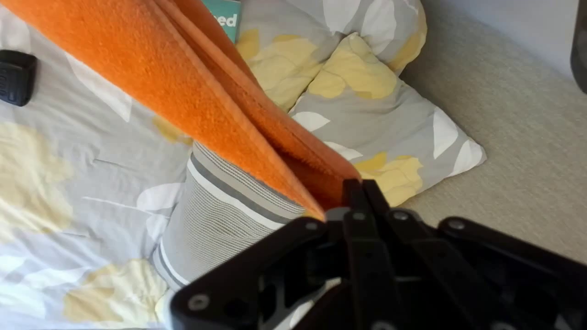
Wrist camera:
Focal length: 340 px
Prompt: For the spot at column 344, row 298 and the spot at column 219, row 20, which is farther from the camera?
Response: spot at column 219, row 20

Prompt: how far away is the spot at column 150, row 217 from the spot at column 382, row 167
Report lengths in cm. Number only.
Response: 62.0

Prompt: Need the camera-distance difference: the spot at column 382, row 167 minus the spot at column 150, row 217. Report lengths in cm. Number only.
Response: -13.0

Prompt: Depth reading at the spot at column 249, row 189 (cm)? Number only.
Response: 75.4

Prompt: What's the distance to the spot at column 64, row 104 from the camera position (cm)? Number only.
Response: 68.0

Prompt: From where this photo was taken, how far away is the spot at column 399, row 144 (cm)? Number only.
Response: 76.3

